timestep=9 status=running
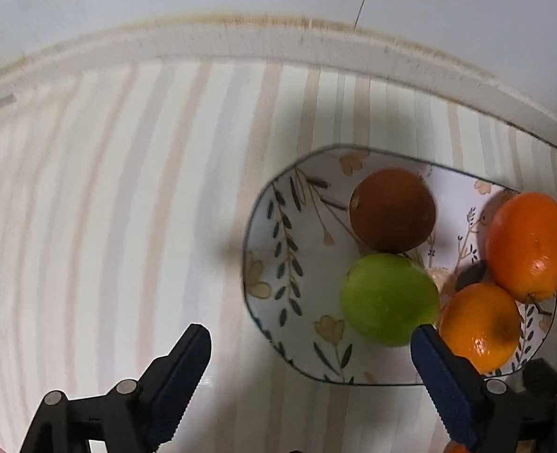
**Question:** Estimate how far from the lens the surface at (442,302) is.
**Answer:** 18.6 centimeters

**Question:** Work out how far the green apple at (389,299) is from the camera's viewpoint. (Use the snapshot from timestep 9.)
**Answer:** 13.8 centimeters

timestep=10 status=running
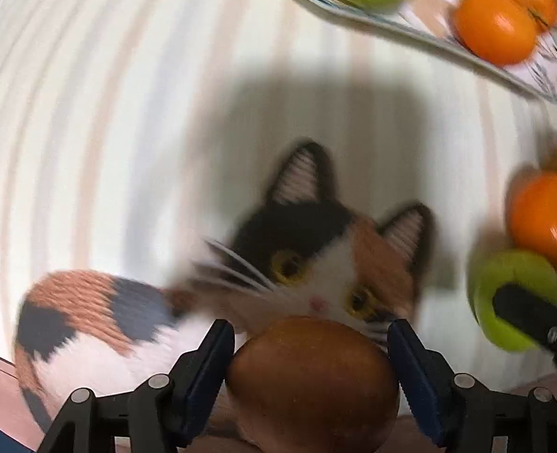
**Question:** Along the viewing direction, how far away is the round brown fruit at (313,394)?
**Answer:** 7.8 centimeters

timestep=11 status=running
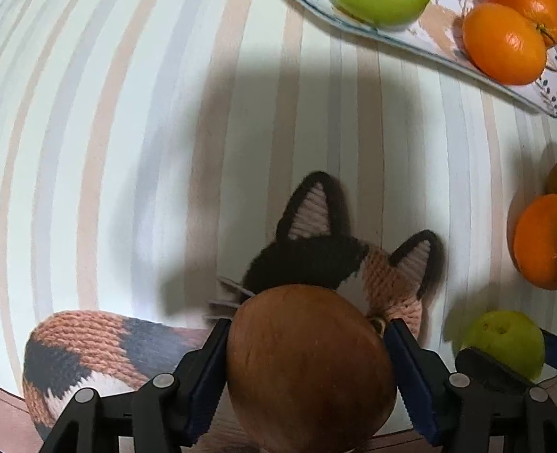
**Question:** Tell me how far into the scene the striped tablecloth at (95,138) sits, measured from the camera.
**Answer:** 12.9 centimeters

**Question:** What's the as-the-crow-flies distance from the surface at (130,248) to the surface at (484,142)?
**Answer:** 21.8 centimeters

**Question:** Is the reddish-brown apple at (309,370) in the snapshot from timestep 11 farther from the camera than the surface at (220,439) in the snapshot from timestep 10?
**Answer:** no

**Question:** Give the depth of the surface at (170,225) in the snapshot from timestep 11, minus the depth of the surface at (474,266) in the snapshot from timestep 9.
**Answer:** -6.1 centimeters

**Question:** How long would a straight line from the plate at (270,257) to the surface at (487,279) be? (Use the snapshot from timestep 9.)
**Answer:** 17.7 centimeters

